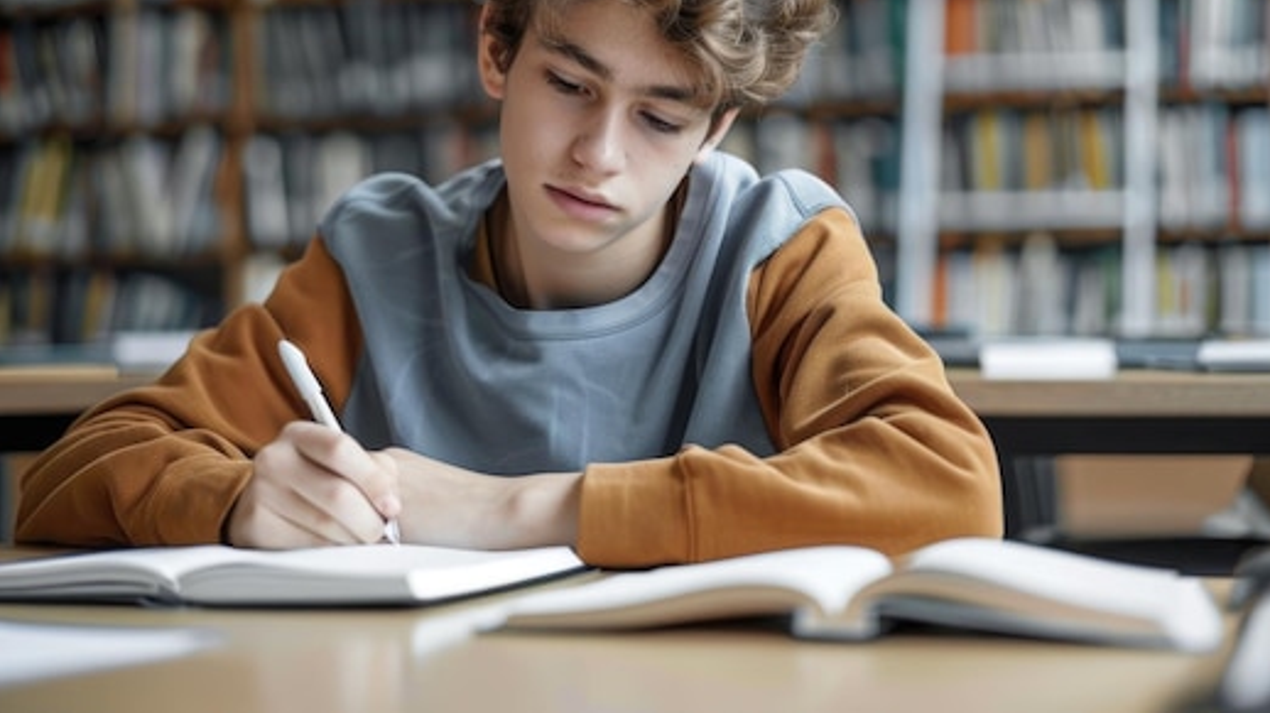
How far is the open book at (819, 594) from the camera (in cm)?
91.0
